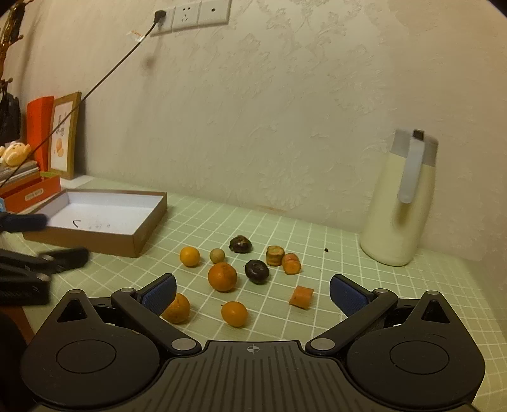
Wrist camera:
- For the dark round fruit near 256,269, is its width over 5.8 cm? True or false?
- false
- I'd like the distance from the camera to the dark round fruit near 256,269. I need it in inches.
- 14.1 in
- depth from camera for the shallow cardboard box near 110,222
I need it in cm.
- 47.3 cm
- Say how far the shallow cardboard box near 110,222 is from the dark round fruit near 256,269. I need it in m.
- 0.358 m
